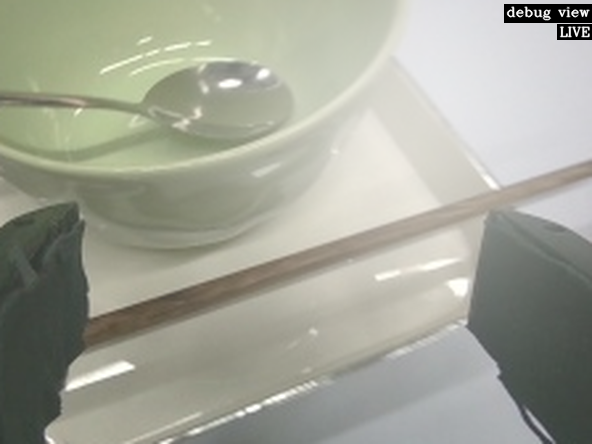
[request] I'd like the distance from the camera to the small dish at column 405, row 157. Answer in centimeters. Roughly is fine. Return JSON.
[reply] {"answer_cm": 19}
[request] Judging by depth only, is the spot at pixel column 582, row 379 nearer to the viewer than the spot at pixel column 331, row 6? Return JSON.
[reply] {"answer": true}
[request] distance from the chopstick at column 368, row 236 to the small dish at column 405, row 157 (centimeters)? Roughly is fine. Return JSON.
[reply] {"answer_cm": 4}
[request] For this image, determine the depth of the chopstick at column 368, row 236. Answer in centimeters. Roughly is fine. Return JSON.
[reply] {"answer_cm": 16}
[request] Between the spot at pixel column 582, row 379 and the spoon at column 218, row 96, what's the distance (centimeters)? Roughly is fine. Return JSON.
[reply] {"answer_cm": 13}
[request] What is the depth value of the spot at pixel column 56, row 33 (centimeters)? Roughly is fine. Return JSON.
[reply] {"answer_cm": 18}
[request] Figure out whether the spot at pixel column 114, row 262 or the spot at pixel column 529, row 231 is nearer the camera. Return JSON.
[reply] {"answer": "spot at pixel column 529, row 231"}
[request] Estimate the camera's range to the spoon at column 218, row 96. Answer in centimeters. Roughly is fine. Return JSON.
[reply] {"answer_cm": 18}
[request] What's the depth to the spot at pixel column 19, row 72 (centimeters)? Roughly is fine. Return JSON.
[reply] {"answer_cm": 16}
